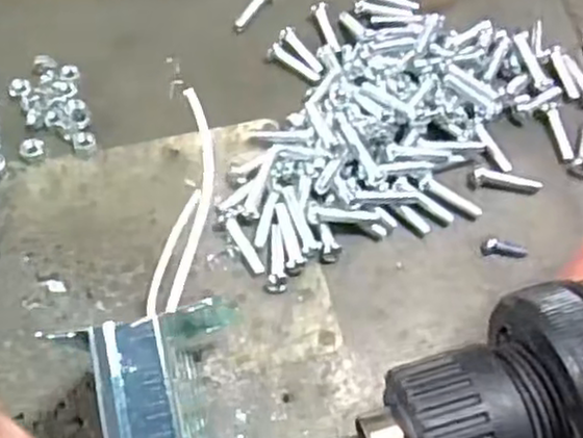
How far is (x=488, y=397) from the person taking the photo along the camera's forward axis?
0.484 ft

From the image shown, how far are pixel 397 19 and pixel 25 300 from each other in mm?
177

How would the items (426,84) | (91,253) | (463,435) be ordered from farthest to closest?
(426,84), (91,253), (463,435)

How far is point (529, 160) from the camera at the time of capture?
0.282 meters

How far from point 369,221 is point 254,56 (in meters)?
0.083

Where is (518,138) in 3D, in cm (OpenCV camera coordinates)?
(8.4, -3.0, 28.6)

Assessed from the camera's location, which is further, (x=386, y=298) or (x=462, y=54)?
(x=462, y=54)

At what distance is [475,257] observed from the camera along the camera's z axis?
0.863 feet

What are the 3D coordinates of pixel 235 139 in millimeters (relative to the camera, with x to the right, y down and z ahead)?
(-20, -29, 271)

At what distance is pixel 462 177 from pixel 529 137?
0.032 m

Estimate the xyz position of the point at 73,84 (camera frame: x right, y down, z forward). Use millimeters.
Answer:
(-82, -51, 277)

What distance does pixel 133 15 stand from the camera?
299 mm

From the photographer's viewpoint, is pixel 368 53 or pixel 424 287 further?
pixel 368 53

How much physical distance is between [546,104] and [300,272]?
11.4 cm

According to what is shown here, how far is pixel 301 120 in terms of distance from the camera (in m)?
0.267

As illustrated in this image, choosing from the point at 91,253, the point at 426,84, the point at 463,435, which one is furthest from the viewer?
the point at 426,84

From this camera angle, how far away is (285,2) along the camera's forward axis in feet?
1.007

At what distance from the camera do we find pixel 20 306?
233 millimetres

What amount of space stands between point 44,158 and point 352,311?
120 millimetres

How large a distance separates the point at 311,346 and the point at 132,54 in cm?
13.5

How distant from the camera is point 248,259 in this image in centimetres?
24.7

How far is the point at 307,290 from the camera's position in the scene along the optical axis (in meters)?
0.248

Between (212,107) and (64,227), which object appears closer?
(64,227)
